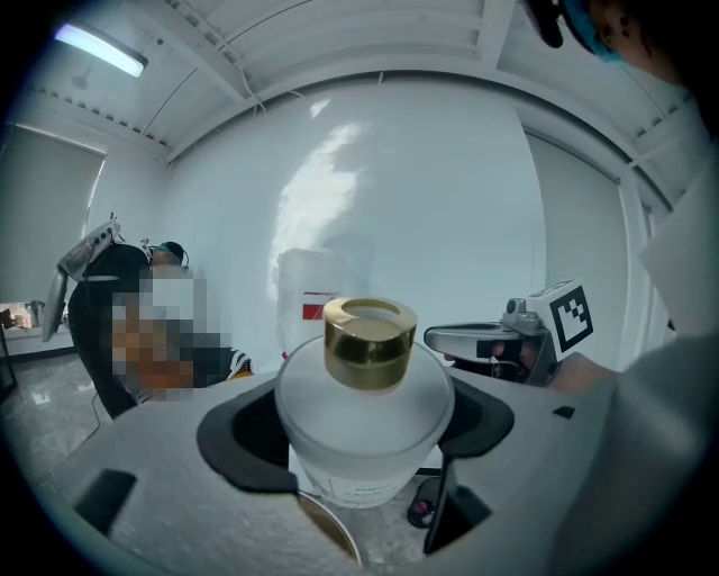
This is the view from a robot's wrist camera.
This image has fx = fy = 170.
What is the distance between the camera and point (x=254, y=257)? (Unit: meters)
Roughly 0.997 m.
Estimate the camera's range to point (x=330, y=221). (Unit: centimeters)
It's roughly 87.2 cm from the lens.
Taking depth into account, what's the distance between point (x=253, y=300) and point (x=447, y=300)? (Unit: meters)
About 1.126 m, straight-line.
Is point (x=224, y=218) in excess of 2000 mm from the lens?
no
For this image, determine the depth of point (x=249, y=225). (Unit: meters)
The camera is 1.013 m from point (x=249, y=225).
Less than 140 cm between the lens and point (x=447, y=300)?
yes
